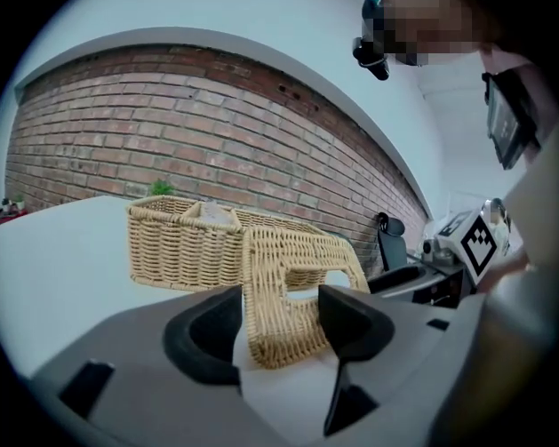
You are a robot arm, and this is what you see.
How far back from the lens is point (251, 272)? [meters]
0.114

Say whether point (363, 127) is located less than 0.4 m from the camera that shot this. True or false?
false

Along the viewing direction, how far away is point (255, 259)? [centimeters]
12.1

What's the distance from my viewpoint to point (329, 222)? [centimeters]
72.6

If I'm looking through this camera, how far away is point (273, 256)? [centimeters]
12.9

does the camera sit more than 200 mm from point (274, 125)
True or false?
true

